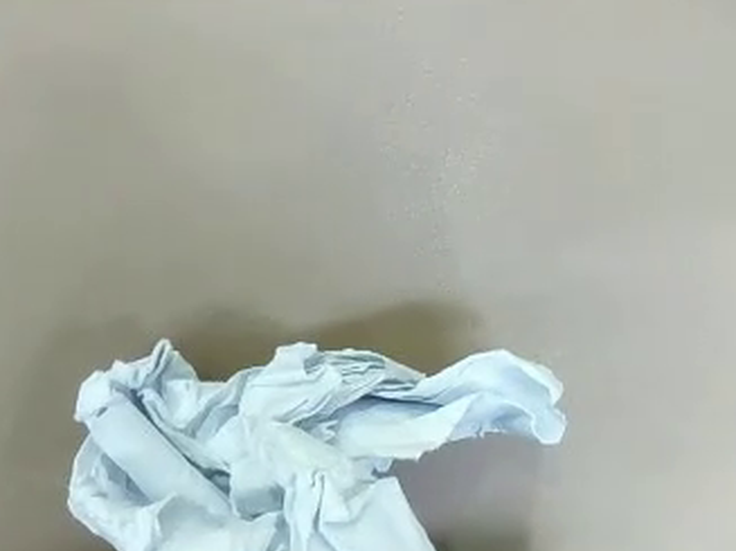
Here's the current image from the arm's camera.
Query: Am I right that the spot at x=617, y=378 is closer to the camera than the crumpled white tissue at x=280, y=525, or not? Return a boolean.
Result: false
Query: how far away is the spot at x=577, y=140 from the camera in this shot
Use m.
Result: about 0.12 metres
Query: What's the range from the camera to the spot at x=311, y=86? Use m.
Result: about 0.11 metres
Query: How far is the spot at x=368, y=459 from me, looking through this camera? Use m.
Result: about 0.11 metres
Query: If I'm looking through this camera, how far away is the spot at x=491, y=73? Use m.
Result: about 0.12 metres
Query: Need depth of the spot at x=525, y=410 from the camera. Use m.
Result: about 0.12 metres
